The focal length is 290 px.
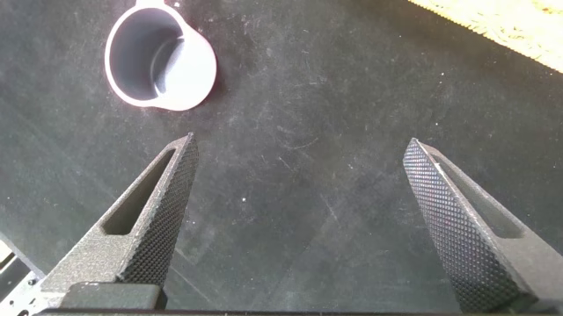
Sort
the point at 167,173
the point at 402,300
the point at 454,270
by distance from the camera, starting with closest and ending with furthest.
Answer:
the point at 454,270
the point at 167,173
the point at 402,300

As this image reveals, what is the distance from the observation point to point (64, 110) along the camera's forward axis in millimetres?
337

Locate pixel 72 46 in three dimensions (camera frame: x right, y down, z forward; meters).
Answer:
(-0.243, -0.135, 0.331)

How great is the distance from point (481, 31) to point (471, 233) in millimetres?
206

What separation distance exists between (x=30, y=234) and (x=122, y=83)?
26.1 cm

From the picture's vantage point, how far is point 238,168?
281mm

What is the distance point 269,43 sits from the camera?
0.268 metres

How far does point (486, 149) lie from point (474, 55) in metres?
0.074

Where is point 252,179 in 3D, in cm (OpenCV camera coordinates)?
(-2.6, 1.8, 27.7)

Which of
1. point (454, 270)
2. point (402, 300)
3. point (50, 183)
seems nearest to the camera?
point (454, 270)

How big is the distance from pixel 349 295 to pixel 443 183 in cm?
19.3

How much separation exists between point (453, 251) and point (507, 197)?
17.7cm

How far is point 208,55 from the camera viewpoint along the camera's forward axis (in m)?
0.274

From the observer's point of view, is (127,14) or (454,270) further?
(127,14)

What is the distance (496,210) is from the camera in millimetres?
85

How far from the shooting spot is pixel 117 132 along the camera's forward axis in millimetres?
318

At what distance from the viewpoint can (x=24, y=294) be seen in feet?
1.347

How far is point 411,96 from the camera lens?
235mm

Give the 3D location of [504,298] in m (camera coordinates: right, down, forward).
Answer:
(0.054, 0.033, 0.068)

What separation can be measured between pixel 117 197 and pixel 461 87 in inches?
13.91

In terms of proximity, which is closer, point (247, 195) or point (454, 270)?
point (454, 270)

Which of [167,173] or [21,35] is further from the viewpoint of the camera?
[21,35]

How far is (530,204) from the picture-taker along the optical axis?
215 millimetres
